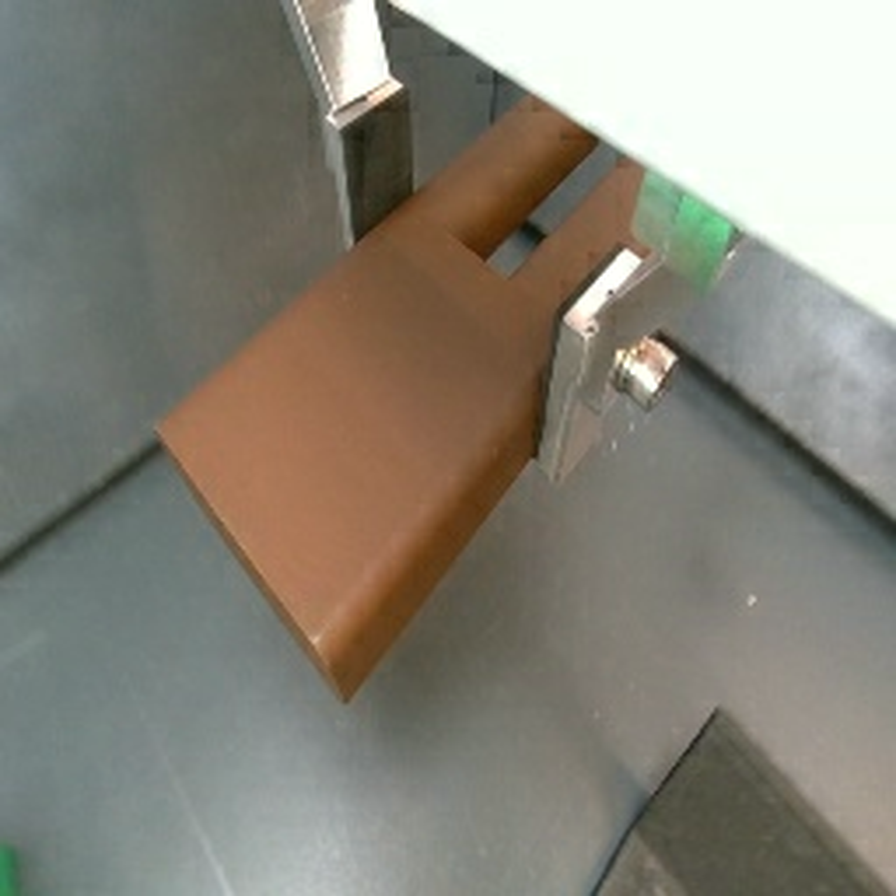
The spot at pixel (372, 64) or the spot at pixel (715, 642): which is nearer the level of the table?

the spot at pixel (715, 642)

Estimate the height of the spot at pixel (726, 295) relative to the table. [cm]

about 2.7 cm

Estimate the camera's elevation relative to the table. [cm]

about 19.7 cm

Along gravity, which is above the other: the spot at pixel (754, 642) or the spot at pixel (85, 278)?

the spot at pixel (85, 278)

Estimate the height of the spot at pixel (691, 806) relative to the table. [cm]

about 2.1 cm

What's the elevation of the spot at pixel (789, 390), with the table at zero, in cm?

about 1.9 cm

